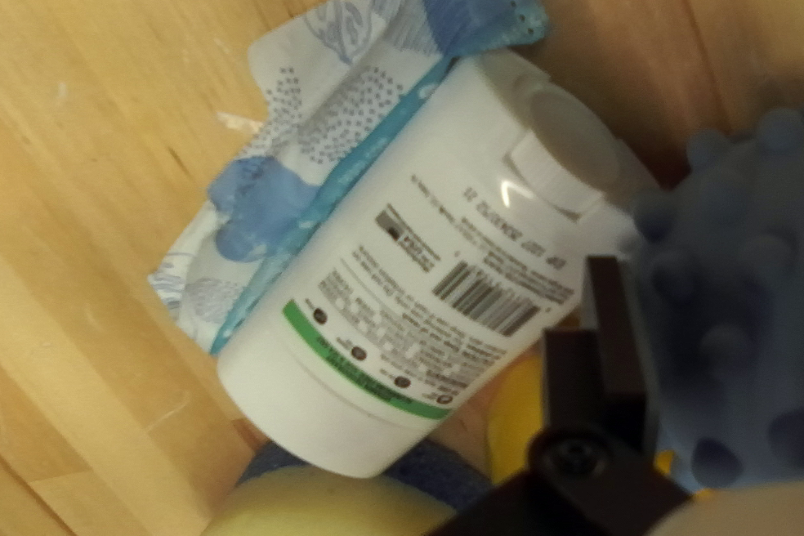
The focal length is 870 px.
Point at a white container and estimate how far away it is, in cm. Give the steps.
Position in the image: (434, 275)
Opposite edges: (342, 201), (522, 351)
Size in the image = sqrt((522 - 342)**2 + (351 - 201)**2) = 234 px
Real size ~ 5.2 cm
Depth = focal length * real size / size in the image = 870 * 5.2 / 234 = 19.3 cm
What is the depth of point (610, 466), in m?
0.102
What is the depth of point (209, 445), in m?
0.286
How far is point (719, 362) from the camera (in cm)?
13.8
